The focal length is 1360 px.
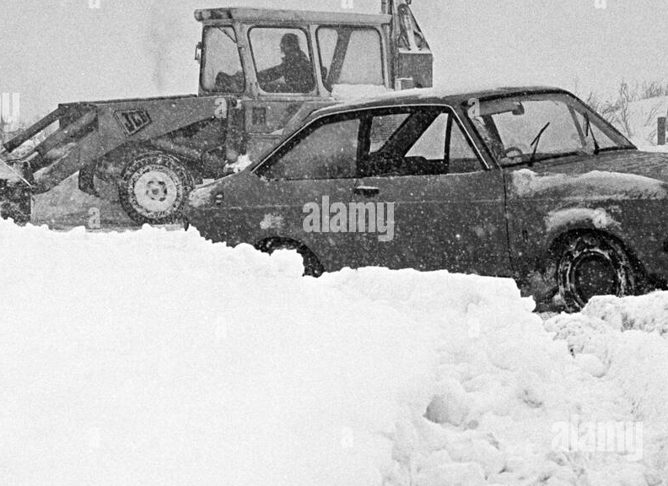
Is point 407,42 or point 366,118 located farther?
point 407,42

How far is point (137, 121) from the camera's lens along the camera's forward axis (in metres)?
15.5

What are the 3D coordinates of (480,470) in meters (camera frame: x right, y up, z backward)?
(0.55, -0.85, -5.06)

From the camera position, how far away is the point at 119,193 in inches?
597

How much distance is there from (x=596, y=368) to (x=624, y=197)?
1.43 meters

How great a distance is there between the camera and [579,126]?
9102 mm

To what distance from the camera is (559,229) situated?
8.14 meters

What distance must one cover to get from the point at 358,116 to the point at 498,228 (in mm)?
1311

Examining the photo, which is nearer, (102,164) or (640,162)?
(640,162)

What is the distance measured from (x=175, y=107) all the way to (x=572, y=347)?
29.3ft

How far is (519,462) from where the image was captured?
5214 millimetres

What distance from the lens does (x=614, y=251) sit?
8069mm

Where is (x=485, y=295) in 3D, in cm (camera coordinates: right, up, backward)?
(81, -28, -730)

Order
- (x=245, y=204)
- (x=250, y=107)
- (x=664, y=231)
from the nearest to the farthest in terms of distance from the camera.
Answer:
(x=664, y=231) < (x=245, y=204) < (x=250, y=107)

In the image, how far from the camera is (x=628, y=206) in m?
7.88

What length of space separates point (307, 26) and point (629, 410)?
9.79m

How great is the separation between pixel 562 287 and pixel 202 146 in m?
7.64

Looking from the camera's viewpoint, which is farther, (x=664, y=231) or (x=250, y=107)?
(x=250, y=107)

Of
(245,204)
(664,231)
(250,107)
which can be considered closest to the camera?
(664,231)

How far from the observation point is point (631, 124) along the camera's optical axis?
762 inches

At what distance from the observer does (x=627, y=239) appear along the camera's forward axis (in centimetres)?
789

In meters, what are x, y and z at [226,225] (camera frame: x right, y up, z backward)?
(-0.74, 0.12, -9.40)

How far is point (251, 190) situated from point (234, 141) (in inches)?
226
